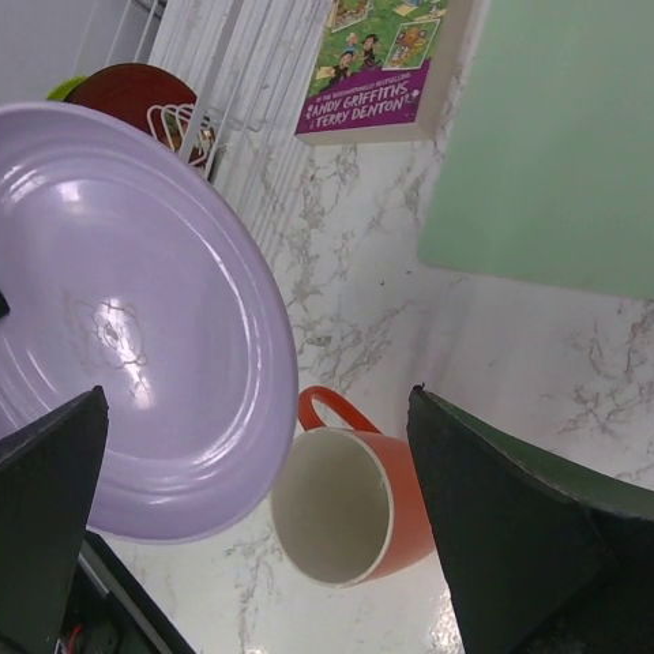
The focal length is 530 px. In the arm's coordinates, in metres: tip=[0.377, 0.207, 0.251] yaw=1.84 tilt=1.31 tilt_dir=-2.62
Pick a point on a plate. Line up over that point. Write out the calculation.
Plate: pixel (102, 314)
Spot straight below the gripper: (533, 459)
Error right in the picture ≈ -0.104 m
Error up in the picture ≈ 0.057 m
Picture right, in the arm's axes = (cos(yaw), sin(yaw)) = (cos(1.84), sin(1.84)) = (-0.266, 0.964)
Picture up, in the arm's axes = (-sin(yaw), cos(yaw)) = (-0.964, -0.266)
Move = error right × picture right + error up × picture up = -0.104 × (-0.266, 0.964) + 0.057 × (-0.964, -0.266) = (-0.027, -0.115) m
New position = tip + move = (0.377, 0.207) + (-0.027, -0.115) = (0.350, 0.092) m
Length of the move = √((-0.027)² + (-0.115)²) = 0.118 m
Lined up before moving (within 0.02 m)? 0.118 ≥ 0.02, so no
